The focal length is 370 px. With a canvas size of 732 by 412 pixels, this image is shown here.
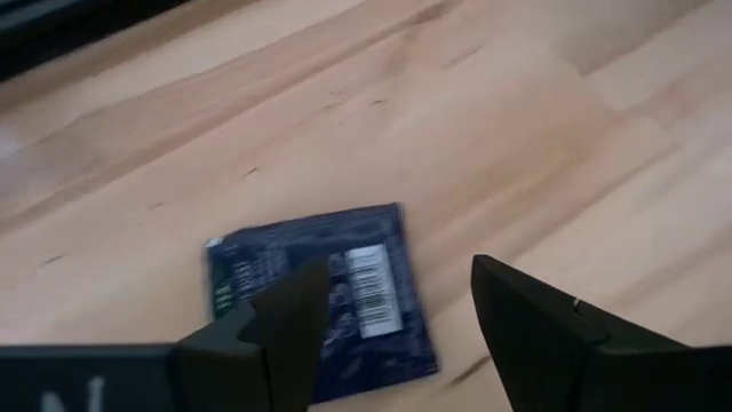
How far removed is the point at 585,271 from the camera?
0.466ft

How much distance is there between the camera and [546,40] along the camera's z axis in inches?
6.90

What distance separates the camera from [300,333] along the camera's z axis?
3.02 inches

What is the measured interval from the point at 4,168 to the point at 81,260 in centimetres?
5.2

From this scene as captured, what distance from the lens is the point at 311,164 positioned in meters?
0.151

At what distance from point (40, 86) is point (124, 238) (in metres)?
0.081

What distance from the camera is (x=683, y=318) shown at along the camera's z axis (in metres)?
0.138

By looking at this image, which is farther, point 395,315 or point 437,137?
point 437,137

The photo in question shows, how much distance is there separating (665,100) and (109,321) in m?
0.248

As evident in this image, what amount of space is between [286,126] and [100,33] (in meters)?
0.097

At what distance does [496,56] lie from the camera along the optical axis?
17.1 cm

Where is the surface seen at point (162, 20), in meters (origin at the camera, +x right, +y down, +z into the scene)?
(-0.095, -0.088, 0.169)

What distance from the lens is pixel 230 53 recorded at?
166 mm

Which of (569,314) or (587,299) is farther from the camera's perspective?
(587,299)

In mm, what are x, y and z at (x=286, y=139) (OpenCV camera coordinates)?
(-34, -29, 154)

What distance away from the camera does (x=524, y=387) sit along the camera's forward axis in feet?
0.256

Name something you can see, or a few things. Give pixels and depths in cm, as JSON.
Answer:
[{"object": "worktop", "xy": [516, 136], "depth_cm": 15.9}, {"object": "navy tea sachet", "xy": [341, 309], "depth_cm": 12.8}]

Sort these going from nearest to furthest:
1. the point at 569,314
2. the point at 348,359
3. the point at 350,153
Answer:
1. the point at 569,314
2. the point at 348,359
3. the point at 350,153
